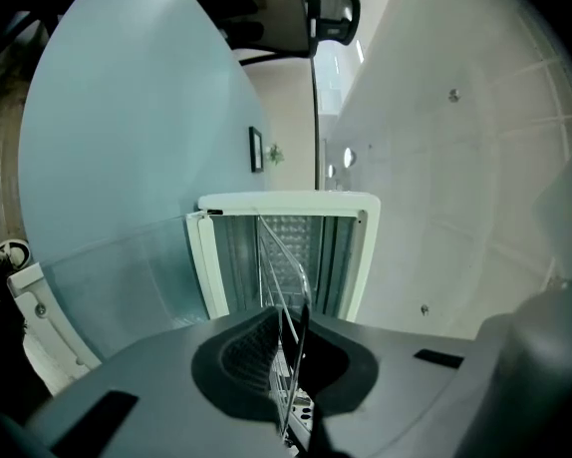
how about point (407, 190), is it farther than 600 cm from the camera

no

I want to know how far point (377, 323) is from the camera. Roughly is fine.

314 cm

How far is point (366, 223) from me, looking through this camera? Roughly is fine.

18 cm

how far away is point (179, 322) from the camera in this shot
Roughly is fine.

17 cm

